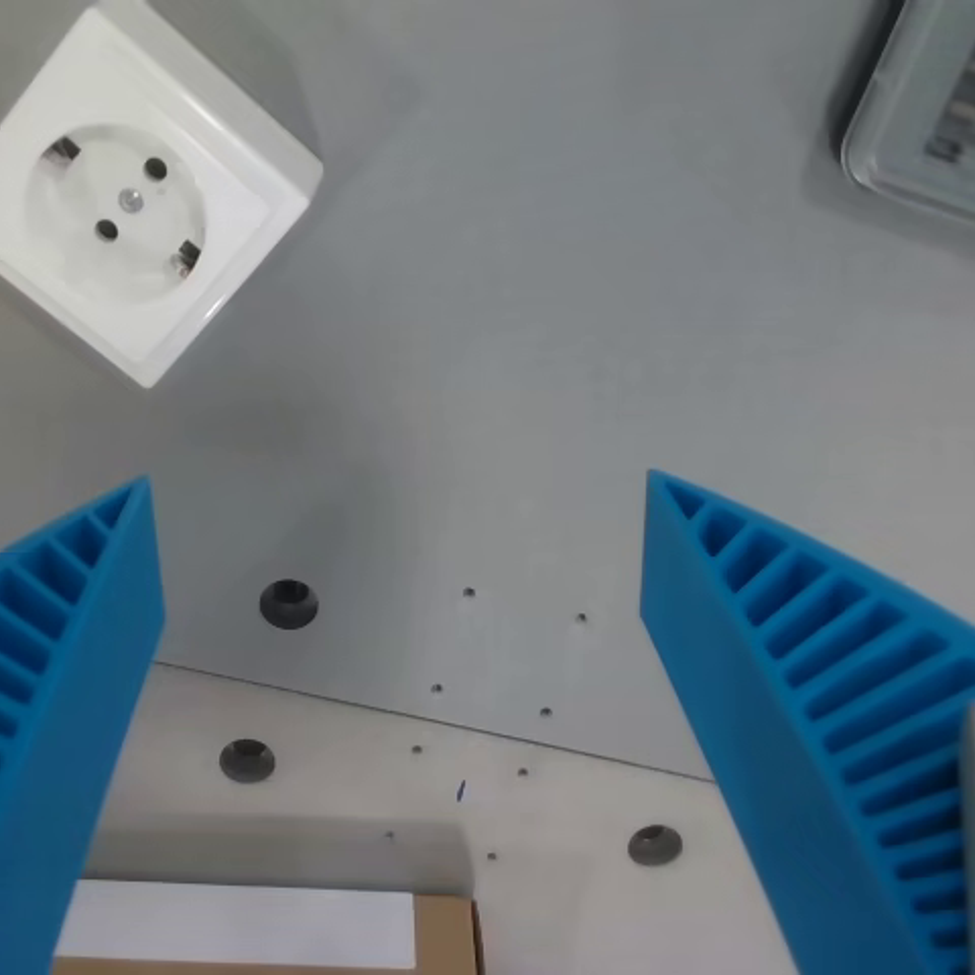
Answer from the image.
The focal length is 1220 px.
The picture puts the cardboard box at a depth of forty centimetres.
